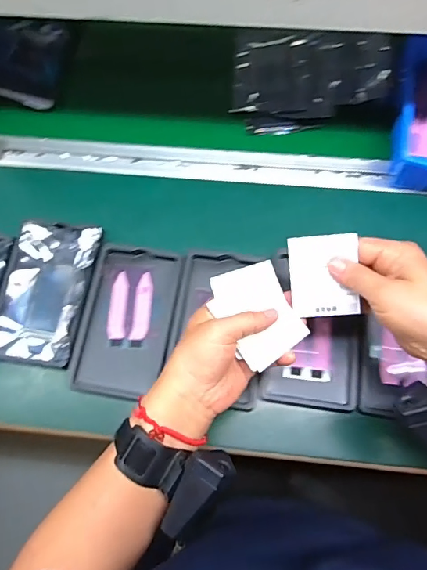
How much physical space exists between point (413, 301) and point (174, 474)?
0.731 ft

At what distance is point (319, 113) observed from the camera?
0.54 meters

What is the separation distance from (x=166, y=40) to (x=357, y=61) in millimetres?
234

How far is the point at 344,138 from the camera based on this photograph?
0.54m

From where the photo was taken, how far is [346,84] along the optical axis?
53.1 cm

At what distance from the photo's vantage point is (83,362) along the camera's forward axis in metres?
0.45

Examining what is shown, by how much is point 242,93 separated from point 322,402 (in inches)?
15.25

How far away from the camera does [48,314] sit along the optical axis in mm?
471

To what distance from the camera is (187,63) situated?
0.55 metres

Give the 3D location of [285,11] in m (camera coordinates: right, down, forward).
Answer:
(0.091, -0.347, 0.559)

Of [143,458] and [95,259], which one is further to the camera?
[95,259]

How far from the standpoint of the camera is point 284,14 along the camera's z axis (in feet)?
1.84

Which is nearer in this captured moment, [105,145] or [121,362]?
[121,362]

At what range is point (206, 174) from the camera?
525 mm

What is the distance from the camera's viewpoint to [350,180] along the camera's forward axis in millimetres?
520

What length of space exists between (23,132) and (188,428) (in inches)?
16.86

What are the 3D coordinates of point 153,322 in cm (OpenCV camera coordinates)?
(-6.3, 4.0, 46.7)

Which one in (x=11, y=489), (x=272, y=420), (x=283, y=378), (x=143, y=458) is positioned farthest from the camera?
(x=11, y=489)

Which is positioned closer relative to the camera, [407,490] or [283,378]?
[283,378]

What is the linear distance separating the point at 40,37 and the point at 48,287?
32.4 centimetres

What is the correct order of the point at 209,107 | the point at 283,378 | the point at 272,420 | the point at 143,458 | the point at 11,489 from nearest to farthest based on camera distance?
the point at 143,458
the point at 283,378
the point at 272,420
the point at 209,107
the point at 11,489

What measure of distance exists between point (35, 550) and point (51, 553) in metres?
0.01

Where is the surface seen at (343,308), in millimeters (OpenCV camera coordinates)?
(111, 20, 376)
